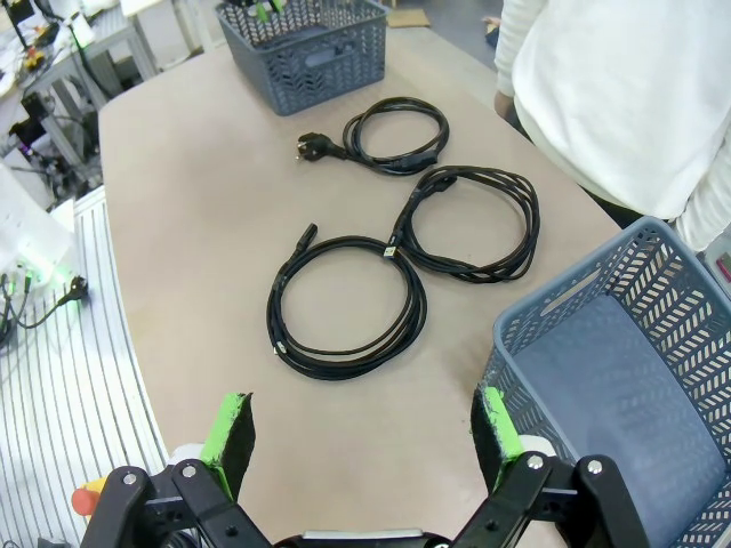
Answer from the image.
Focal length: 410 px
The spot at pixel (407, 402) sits 15 inches from the camera.
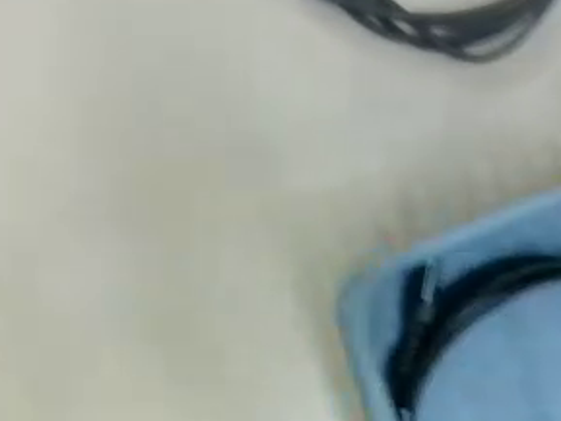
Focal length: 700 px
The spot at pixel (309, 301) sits 13 inches from the camera.
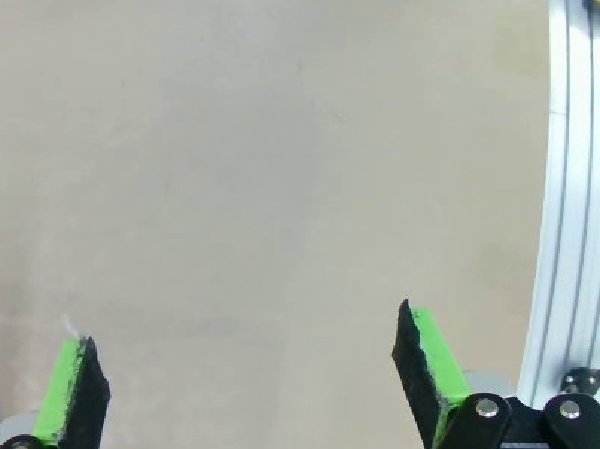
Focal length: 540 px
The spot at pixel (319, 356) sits 11 inches from the camera.
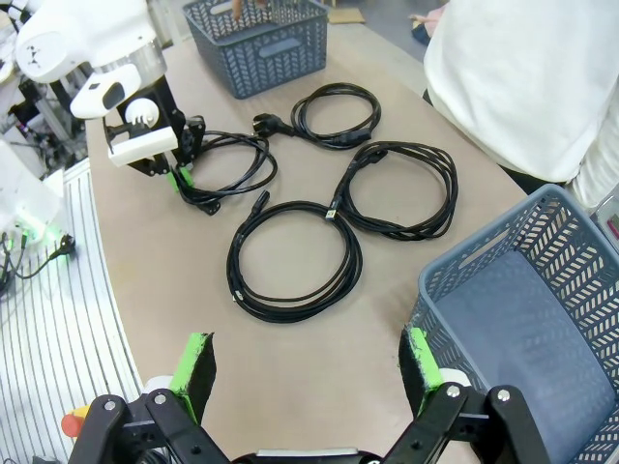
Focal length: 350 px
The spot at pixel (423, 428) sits 3 inches from the camera.
